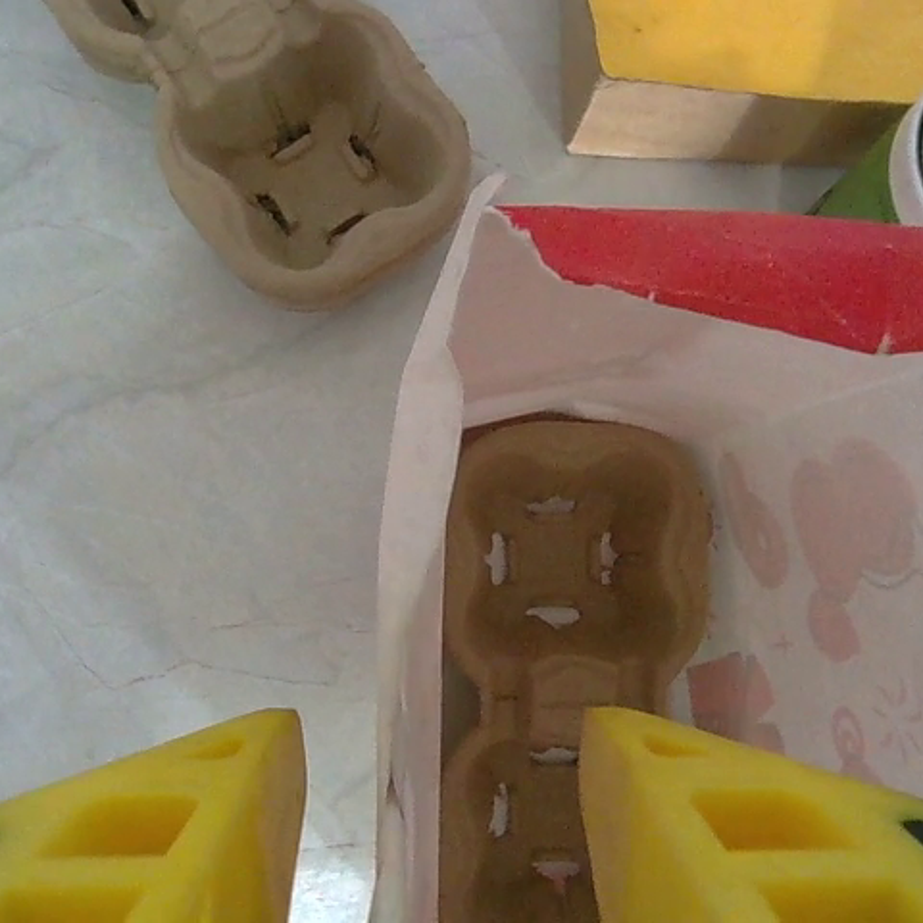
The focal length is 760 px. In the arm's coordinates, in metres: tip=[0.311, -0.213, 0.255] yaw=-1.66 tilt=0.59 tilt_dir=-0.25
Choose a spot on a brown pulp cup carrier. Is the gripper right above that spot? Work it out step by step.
Brown pulp cup carrier: at (316, 154)
Spot straight below the gripper: (381, 618)
Gap right in the image ≈ -0.029 m
Gap up in the image ≈ 0.196 m
Image right, in the arm's axes = (cos(yaw), sin(yaw)) = (cos(-1.66), sin(-1.66)) = (-0.089, -0.996)
Image up, in the arm's axes = (-sin(yaw), cos(yaw)) = (0.996, -0.089)
Move = gap right * image right + gap up * image up = -0.029 * (-0.089, -0.996) + 0.196 * (0.996, -0.089) = (0.198, 0.011) m
Goal = tip + move = (0.311, -0.213) + (0.198, 0.011) = (0.509, -0.202) m
Length of the move = sqrt(0.198^2 + 0.011^2) = 0.198 m
Lined up (within 0.02 m)? 0.198 >= 0.02, so no
